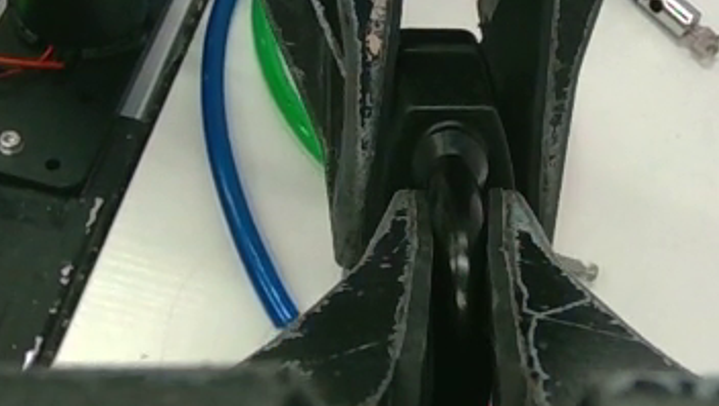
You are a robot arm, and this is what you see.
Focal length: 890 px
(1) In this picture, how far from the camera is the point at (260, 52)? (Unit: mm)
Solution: 484
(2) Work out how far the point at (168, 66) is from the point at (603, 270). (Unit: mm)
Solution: 254
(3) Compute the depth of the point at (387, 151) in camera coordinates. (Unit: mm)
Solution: 169
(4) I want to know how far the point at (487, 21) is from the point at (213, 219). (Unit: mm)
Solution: 253
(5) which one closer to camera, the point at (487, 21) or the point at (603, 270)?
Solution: point at (487, 21)
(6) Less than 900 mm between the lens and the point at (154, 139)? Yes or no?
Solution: Yes
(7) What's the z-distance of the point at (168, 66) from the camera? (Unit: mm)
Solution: 473
